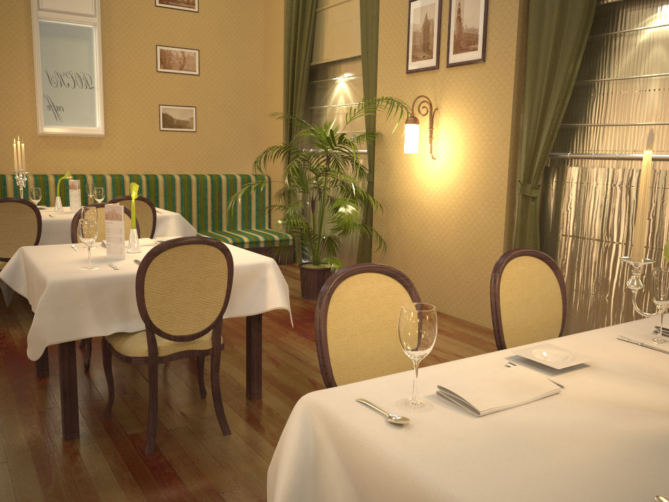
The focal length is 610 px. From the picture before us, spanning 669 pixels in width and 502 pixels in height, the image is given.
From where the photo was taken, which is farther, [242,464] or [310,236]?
[310,236]

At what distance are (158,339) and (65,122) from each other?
15.4 feet

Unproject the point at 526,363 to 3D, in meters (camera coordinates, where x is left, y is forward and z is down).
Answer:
(-0.53, 1.68, 0.31)

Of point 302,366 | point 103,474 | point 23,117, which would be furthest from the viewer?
point 23,117

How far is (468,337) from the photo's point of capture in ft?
14.7

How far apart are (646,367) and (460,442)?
2.49 ft

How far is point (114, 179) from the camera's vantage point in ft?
21.9

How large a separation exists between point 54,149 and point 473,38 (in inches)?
174

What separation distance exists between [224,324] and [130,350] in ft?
6.54

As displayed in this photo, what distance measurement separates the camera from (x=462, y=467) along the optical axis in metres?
1.11

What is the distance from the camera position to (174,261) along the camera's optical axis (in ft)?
8.49

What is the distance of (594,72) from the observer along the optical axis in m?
4.09

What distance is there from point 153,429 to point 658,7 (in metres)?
3.71

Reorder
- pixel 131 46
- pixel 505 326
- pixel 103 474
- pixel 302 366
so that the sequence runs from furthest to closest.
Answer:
1. pixel 131 46
2. pixel 302 366
3. pixel 103 474
4. pixel 505 326

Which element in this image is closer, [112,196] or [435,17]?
[435,17]

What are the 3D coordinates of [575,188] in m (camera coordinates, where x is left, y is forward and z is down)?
(-1.67, 4.23, -0.43)

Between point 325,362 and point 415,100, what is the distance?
3.47m

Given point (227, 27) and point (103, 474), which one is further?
point (227, 27)

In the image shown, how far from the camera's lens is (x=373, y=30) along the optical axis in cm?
576

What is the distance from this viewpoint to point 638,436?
49.2 inches

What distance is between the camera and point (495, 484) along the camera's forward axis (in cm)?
106

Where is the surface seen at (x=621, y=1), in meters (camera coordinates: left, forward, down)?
(-1.83, 3.90, -1.60)

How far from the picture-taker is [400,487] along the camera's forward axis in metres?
1.12
